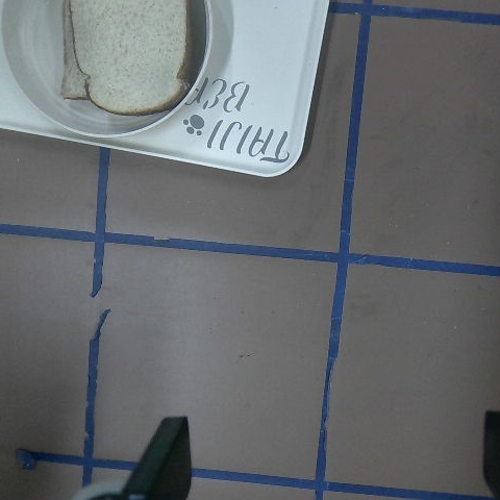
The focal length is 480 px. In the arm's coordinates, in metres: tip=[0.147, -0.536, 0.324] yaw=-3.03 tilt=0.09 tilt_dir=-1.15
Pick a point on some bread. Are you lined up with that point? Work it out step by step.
Bread: pixel (132, 51)
Going straight down, the gripper lands at: (320, 299)
Offset right in the image ≈ -0.170 m
Offset up in the image ≈ 0.238 m
Image right, in the arm's axes = (cos(yaw), sin(yaw)) = (cos(-3.03), sin(-3.03)) = (-0.994, -0.111)
Image up, in the arm's axes = (-sin(yaw), cos(yaw)) = (0.111, -0.994)
Move = offset right * image right + offset up * image up = -0.170 * (-0.994, -0.111) + 0.238 * (0.111, -0.994) = (0.195, -0.218) m
Target = tip + move = (0.147, -0.536) + (0.195, -0.218) = (0.342, -0.754) m
Distance to move = sqrt(0.195^2 + (-0.218)^2) = 0.292 m
Lined up (within 0.02 m)? 0.292 >= 0.02, so no
